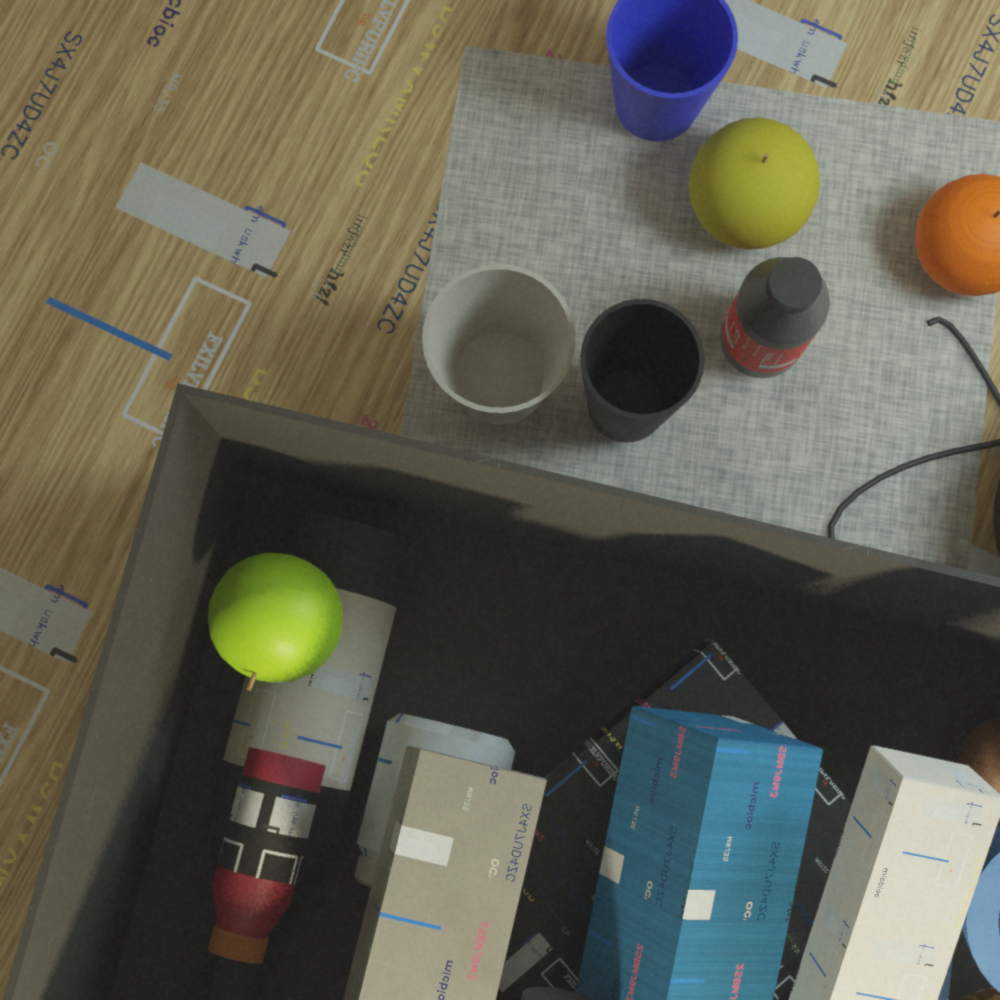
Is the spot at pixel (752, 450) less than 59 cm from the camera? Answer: no
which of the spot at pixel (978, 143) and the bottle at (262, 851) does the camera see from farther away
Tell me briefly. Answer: Farther: the spot at pixel (978, 143)
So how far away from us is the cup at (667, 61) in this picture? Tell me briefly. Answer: Estimated at 102.4 cm.
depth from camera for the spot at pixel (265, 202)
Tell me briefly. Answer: Roughly 101.8 cm.
